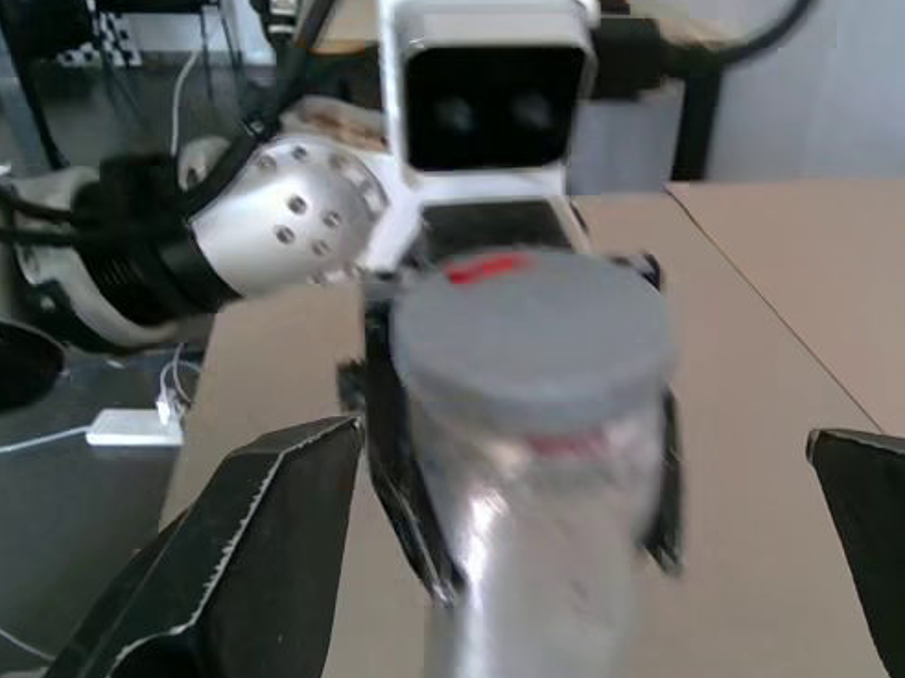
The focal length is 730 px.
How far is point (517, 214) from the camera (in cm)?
16.9
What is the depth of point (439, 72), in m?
0.141
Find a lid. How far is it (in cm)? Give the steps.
Location: (524, 339)
Edges: (393, 342), (671, 342)
Apparent size = 671 − 393 = 278 px
Real size ≈ 4.1 cm
Depth = focal length × real size ÷ apparent size = 730 × 4.1 ÷ 278 = 10.8 cm
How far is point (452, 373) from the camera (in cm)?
10.0
